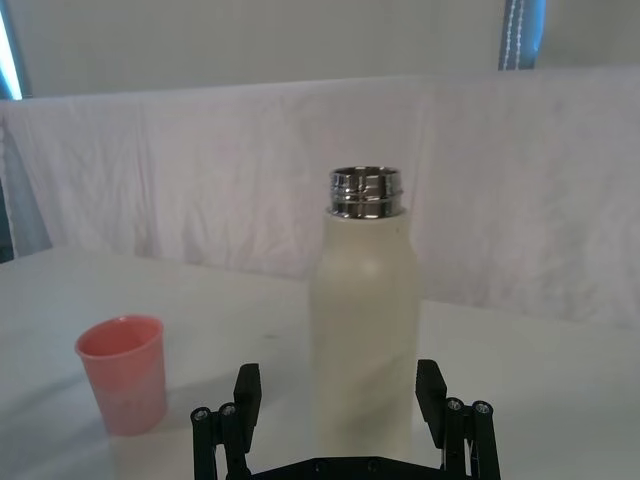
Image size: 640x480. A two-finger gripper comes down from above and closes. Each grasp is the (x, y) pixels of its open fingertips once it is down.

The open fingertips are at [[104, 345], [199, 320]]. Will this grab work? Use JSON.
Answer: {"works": false, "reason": "slips"}

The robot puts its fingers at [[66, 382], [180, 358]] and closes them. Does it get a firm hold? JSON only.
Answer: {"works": true}

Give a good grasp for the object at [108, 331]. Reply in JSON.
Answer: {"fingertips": [[67, 381], [179, 348]]}

